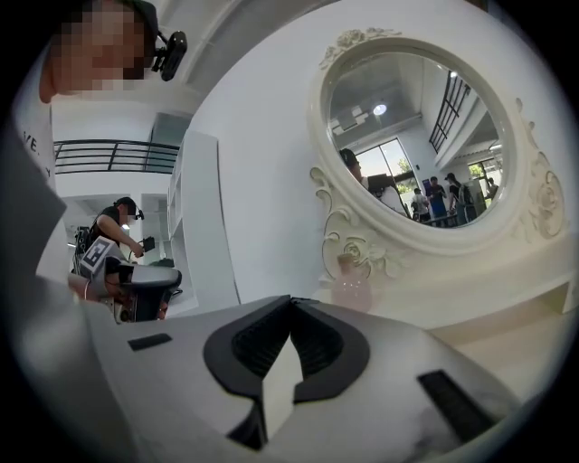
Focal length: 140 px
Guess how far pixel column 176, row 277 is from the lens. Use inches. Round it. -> It's about 7 in away.
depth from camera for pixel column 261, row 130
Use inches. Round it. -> Approximately 22 in.
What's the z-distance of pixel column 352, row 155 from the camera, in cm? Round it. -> Roughly 29 cm.
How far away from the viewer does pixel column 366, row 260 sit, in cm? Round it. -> Roughly 27 cm from the viewpoint.
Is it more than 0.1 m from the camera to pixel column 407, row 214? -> yes
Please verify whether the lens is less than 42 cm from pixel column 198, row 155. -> no
